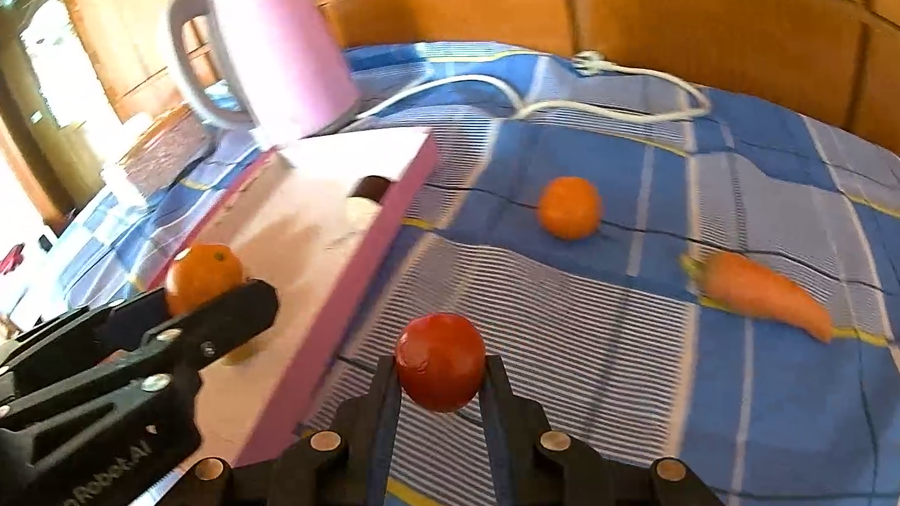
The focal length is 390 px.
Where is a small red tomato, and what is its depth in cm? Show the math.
Position in the image: (438, 353)
Endpoints: (440, 313), (440, 411)
Apparent size = 411 − 313 = 98 px
Physical size ≈ 2.9 cm
Distance from the camera = focal length × physical size ÷ apparent size = 390 × 2.9 ÷ 98 = 11.5 cm
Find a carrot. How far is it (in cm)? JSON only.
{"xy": [730, 279], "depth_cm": 16.6}
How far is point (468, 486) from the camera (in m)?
0.15
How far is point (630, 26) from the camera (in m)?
0.35
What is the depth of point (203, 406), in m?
0.20
